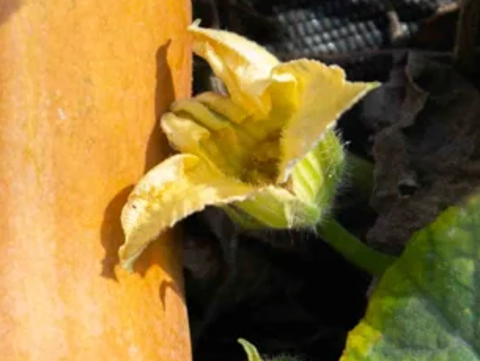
Prompt: How far is the squash blossom at [246, 144] from where the picture was taken in centimeters? Roughly is fine. Say it as you would aloud.
Response: Sixty-four centimetres.

Prompt: Is the squash blossom at [246, 144] small enough across to fit a 4.5 centimetres opening?
Response: No.

